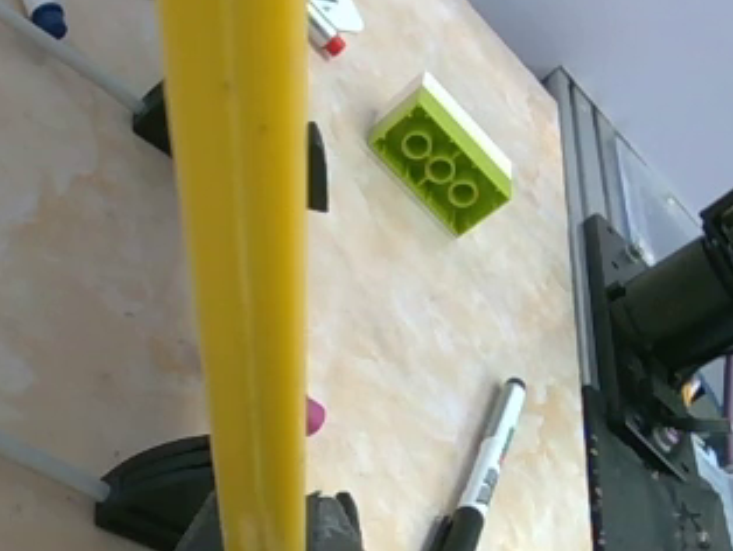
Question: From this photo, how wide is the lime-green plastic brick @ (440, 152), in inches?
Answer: 1.7 in

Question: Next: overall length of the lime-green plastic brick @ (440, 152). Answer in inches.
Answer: 2.7 in

